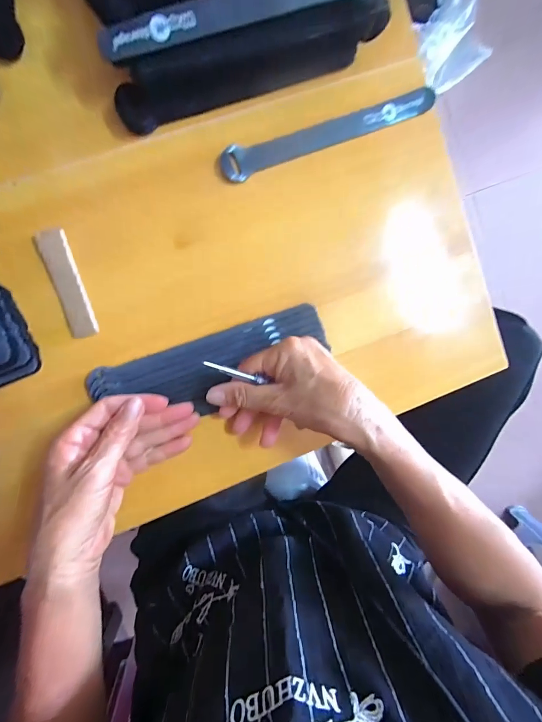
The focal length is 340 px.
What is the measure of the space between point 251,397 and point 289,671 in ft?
0.556

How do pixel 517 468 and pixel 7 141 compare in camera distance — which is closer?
pixel 7 141

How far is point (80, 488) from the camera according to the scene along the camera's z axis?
0.229 metres

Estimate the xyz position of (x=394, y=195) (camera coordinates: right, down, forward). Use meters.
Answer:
(0.113, -0.152, 0.310)

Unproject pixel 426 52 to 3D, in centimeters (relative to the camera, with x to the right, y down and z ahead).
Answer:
(30.3, -60.1, 65.8)

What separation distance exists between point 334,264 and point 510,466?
5.740ft

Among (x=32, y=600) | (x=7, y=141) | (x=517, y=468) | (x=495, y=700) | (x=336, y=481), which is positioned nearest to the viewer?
(x=495, y=700)

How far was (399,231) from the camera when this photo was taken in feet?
1.066

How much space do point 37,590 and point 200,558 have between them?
6.64 inches

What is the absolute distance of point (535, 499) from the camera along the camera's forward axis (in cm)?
150.0

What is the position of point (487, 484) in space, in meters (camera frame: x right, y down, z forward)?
(1.074, 0.611, 1.675)

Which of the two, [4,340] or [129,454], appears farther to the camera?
[129,454]

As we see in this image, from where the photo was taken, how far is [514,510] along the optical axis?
0.905 meters

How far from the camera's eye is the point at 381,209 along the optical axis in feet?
1.038

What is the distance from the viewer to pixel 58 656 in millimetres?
232

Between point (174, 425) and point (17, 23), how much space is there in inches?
13.00

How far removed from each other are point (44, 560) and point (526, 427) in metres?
1.871

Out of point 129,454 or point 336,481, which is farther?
point 336,481

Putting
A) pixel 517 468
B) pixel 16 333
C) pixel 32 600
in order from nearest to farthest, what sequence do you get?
1. pixel 32 600
2. pixel 16 333
3. pixel 517 468

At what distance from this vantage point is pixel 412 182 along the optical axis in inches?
11.99

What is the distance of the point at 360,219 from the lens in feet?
1.056

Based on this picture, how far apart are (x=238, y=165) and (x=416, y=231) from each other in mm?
175

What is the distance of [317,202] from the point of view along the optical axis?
31.4 cm
